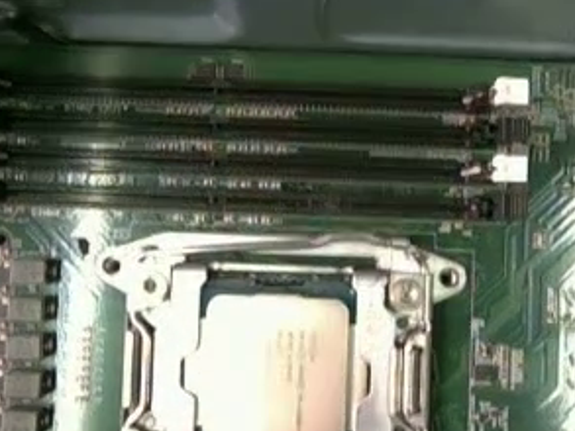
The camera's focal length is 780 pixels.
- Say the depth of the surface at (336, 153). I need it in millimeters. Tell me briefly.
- The surface at (336, 153) has a depth from the camera of 218 millimeters.
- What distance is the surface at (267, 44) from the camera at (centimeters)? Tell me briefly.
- Measured from the camera, the surface at (267, 44) is 22 centimeters away.
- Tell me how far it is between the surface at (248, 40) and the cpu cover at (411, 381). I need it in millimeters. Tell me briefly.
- The Euclidean distance from the surface at (248, 40) to the cpu cover at (411, 381) measures 105 millimeters.
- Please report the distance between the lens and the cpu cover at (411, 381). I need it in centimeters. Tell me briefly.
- The depth of the cpu cover at (411, 381) is 21 centimeters.
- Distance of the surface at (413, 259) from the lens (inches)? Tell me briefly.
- From where the picture was taken, the surface at (413, 259) is about 8 inches away.
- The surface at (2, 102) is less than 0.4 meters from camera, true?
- yes
